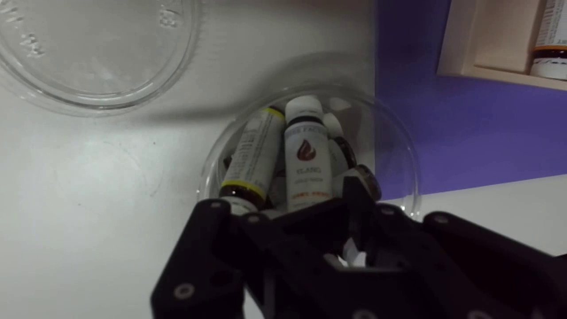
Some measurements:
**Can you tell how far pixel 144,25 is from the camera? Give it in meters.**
About 0.191 meters from the camera.

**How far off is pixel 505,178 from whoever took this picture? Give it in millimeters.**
Pixel 505,178 sits about 278 millimeters away.

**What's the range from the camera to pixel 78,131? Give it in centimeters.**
Depth: 19.9 centimeters.

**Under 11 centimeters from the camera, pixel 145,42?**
no

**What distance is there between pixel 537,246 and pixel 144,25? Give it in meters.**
I get 0.379 meters.

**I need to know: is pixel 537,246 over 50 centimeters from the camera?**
no

